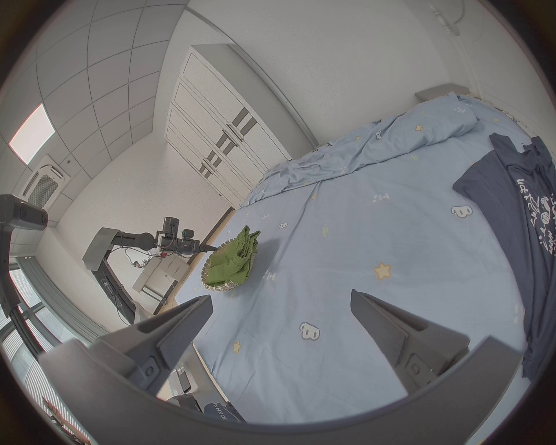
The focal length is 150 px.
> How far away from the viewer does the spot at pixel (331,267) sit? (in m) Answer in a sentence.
I'd say 0.36 m.
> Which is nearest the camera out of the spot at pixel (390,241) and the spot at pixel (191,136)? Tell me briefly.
The spot at pixel (390,241), I think.
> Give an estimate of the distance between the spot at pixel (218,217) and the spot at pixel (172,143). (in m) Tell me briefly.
Roughly 2.04 m.
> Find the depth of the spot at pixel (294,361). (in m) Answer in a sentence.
The depth is 0.24 m.
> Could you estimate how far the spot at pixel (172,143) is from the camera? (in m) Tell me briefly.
1.95 m.
